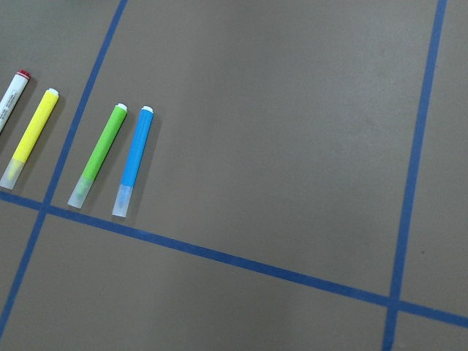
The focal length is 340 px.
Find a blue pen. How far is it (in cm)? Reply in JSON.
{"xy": [130, 172], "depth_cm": 35.9}
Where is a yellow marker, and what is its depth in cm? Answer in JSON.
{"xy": [47, 102], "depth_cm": 38.3}
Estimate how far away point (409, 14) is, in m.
0.370
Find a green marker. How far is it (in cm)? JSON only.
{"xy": [111, 129], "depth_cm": 36.3}
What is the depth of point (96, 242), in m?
0.354
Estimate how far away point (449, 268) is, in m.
0.316
